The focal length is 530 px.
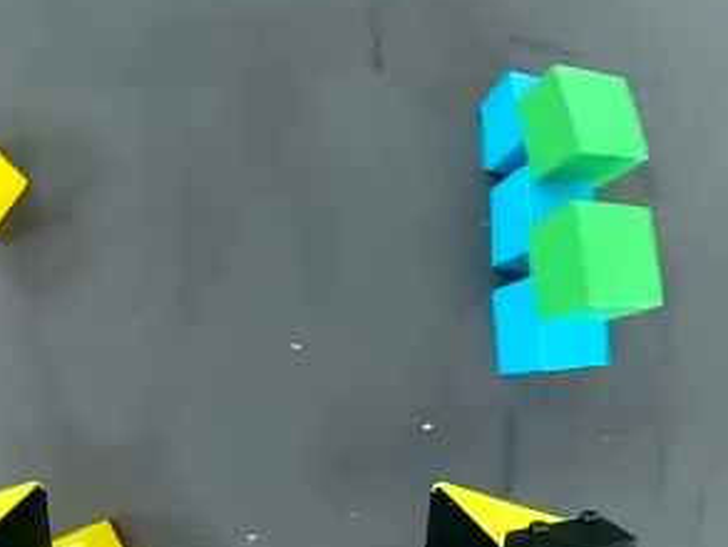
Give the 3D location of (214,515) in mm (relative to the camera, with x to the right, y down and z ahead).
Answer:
(-45, 78, 150)

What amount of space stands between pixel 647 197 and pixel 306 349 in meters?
0.17

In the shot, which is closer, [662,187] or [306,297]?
[306,297]

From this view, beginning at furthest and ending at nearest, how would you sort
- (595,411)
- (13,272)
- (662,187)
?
(662,187), (595,411), (13,272)

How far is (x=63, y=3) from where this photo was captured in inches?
6.99

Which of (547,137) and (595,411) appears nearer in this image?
(547,137)

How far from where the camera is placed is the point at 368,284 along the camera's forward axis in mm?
177

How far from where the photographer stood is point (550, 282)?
15.0 cm

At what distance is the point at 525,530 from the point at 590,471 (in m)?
0.12

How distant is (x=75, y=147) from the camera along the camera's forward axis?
0.545 ft

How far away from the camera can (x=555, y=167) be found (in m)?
0.16

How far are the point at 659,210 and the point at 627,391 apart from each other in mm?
83

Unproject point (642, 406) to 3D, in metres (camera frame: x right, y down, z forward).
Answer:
(0.117, 0.051, 0.190)

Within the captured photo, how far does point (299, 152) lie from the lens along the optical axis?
7.16 inches

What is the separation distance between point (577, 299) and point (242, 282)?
4.09 inches

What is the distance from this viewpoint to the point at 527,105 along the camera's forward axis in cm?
16.6

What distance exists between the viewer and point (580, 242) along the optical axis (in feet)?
0.45

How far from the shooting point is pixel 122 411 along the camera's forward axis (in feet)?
0.50

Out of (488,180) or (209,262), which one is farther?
(488,180)

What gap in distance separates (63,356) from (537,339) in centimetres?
15.3

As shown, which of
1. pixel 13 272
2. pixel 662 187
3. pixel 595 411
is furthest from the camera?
pixel 662 187

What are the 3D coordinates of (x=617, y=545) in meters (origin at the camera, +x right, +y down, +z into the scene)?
(0.043, 0.041, 0.068)
